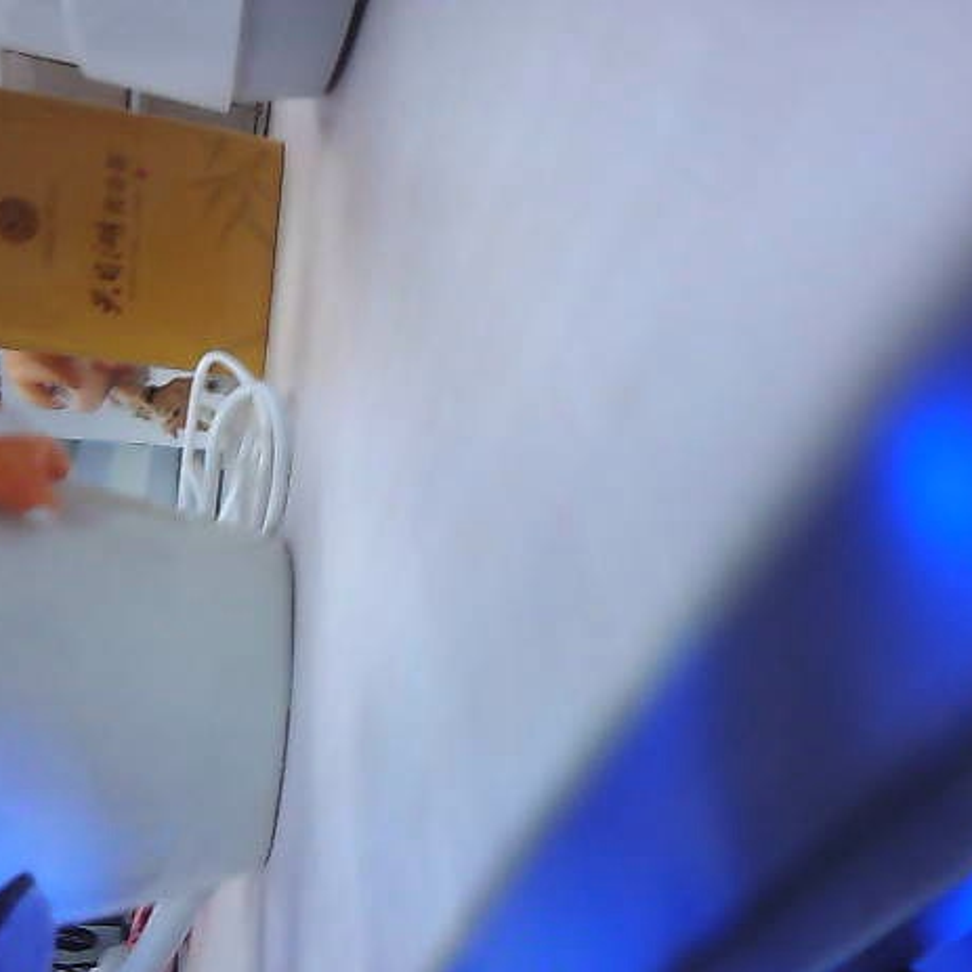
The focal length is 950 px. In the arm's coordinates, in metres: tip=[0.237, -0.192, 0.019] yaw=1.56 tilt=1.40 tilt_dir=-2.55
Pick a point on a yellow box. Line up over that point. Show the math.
Yellow box: pixel (19, 221)
Spot straight below the gripper: (412, 872)
Offset right in the picture ≈ -0.183 m
Offset up in the picture ≈ 0.198 m
Picture right, in the arm's axes = (cos(yaw), sin(yaw)) = (cos(1.56), sin(1.56)) = (0.011, 1.000)
Picture up, in the arm's axes = (-sin(yaw), cos(yaw)) = (-1.000, 0.011)
Move = offset right × picture right + offset up × picture up = -0.183 × (0.011, 1.000) + 0.198 × (-1.000, 0.011) = (-0.200, -0.181) m
Target = tip + move = (0.237, -0.192) + (-0.200, -0.181) = (0.037, -0.373) m
Length of the move = √((-0.200)² + (-0.181)²) = 0.270 m
Lined up to begin with (within 0.02 m)? 0.270 ≥ 0.02, so no
